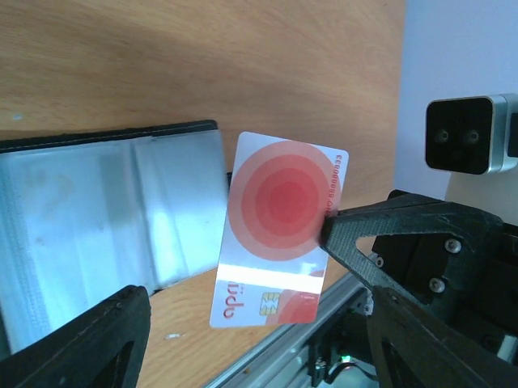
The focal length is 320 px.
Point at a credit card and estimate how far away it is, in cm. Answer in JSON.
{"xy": [286, 185], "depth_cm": 13.5}
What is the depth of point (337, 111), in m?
0.404
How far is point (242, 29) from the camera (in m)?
0.248
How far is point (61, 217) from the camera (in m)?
0.145
